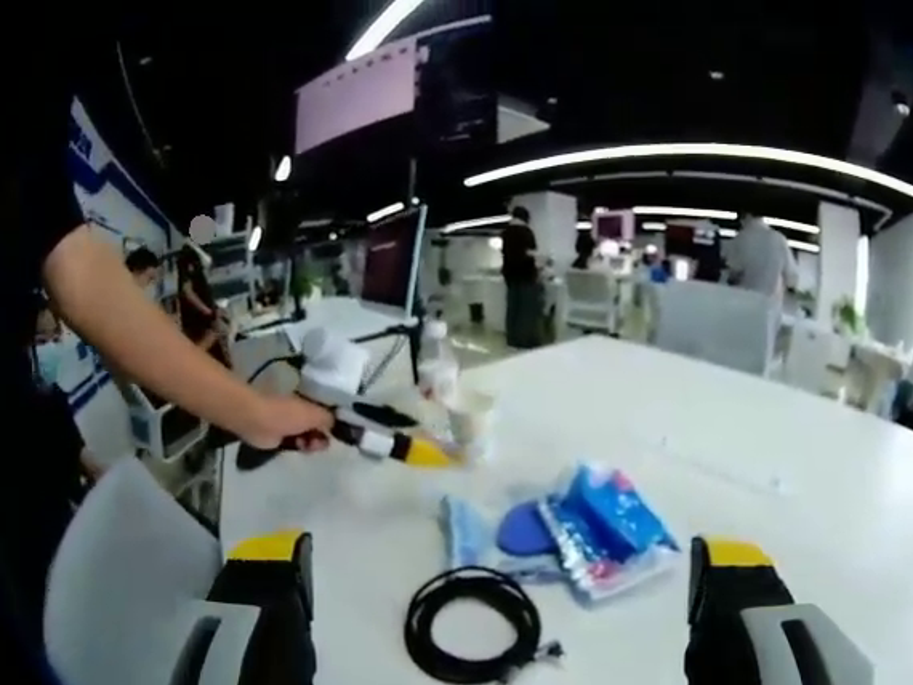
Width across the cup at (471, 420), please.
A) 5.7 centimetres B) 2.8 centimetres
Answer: A
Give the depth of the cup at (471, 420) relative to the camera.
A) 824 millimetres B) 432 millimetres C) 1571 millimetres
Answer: B
